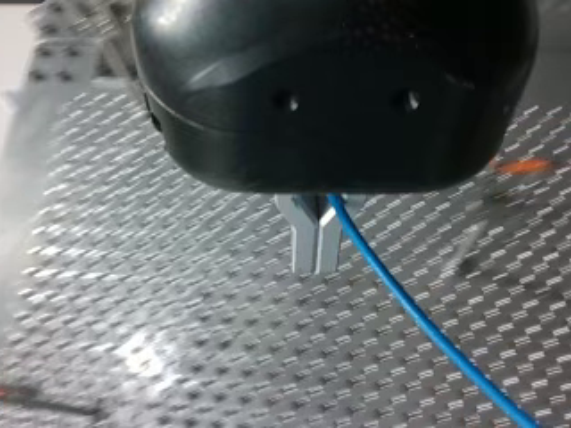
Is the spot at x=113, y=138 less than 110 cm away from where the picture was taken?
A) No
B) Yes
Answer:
B) Yes
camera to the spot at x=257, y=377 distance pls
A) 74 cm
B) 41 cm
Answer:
B) 41 cm
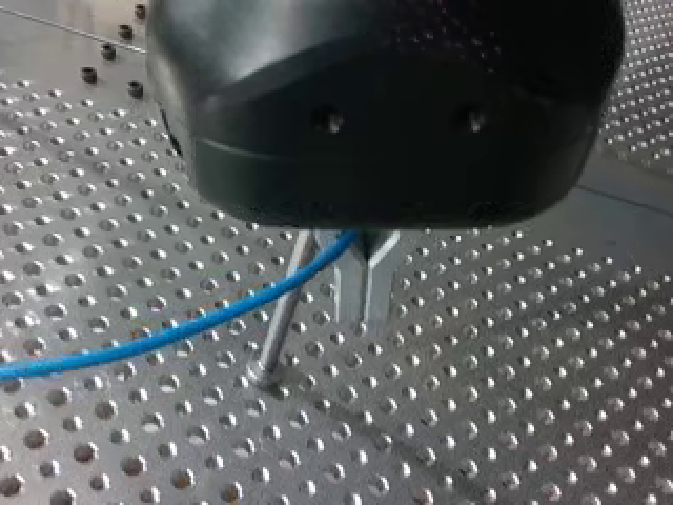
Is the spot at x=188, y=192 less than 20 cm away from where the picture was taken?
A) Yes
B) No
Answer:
B) No
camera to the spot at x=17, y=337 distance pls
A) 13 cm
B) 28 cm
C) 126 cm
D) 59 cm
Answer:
B) 28 cm
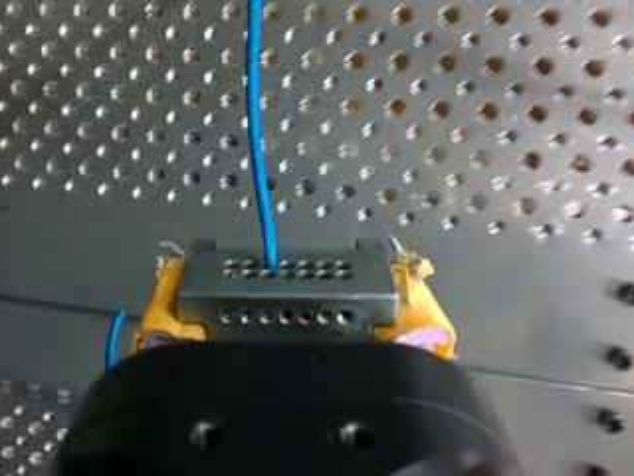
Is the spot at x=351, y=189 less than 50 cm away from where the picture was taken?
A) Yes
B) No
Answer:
A) Yes
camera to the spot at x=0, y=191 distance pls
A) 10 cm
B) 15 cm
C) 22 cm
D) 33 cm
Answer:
D) 33 cm
